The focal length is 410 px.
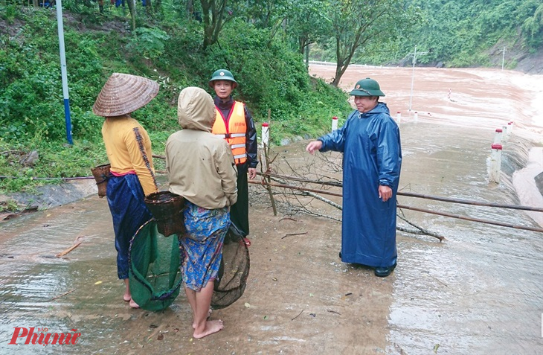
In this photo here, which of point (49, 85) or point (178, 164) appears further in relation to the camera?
point (49, 85)

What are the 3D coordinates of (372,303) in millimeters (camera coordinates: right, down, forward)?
(834, 1041, 3367)

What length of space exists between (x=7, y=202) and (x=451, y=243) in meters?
5.55

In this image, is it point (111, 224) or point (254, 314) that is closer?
point (254, 314)

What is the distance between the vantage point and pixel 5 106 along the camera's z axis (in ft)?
24.7

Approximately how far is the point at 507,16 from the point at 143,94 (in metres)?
61.2

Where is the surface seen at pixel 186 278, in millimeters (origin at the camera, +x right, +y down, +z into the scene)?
(-565, 671, 2697)

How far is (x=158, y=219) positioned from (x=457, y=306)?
250cm

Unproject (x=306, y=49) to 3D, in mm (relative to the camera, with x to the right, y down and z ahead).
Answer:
(2089, -7565, 24047)

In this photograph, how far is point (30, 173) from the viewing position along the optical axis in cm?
597

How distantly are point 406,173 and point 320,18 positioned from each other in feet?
37.5

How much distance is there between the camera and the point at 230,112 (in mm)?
3994

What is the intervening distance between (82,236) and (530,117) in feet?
90.9

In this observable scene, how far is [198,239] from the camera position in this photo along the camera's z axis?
8.68ft

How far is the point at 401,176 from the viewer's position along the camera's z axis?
839cm

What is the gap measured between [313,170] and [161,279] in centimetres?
590

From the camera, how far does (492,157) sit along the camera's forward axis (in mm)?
8094

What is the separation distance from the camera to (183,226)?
259 centimetres

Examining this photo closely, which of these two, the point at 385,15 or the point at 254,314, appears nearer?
the point at 254,314

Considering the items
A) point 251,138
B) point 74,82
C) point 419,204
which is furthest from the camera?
point 74,82

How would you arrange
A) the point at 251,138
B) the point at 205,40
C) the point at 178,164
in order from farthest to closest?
the point at 205,40 > the point at 251,138 > the point at 178,164

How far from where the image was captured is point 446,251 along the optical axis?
14.6 feet

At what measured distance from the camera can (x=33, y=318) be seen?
120 inches
